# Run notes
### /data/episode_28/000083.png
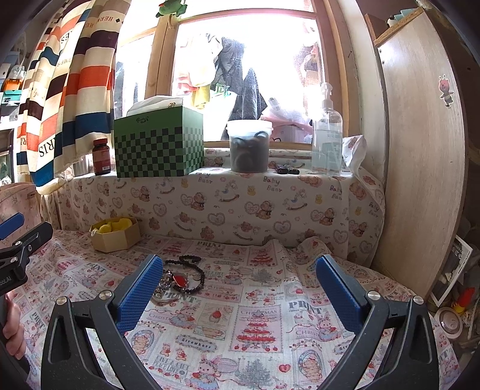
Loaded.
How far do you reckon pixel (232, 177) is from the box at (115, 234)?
about 0.259 meters
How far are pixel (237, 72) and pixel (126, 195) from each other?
about 0.758 meters
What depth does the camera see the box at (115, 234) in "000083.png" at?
about 0.299 meters
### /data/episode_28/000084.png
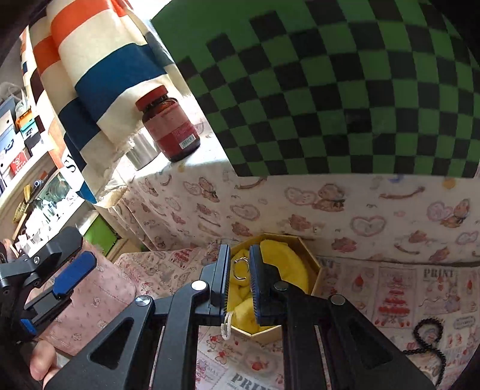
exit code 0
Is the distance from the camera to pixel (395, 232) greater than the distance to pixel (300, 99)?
yes
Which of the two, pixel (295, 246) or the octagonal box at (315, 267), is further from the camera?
pixel (295, 246)
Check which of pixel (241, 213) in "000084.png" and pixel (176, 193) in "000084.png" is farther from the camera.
pixel (176, 193) in "000084.png"
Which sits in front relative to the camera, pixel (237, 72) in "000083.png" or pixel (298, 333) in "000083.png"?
pixel (298, 333) in "000083.png"
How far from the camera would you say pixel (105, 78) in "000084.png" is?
about 0.136 meters
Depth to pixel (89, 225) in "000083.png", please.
about 0.428 meters
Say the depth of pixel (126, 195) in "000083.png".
about 0.380 meters
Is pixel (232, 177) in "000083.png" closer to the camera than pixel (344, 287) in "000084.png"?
no
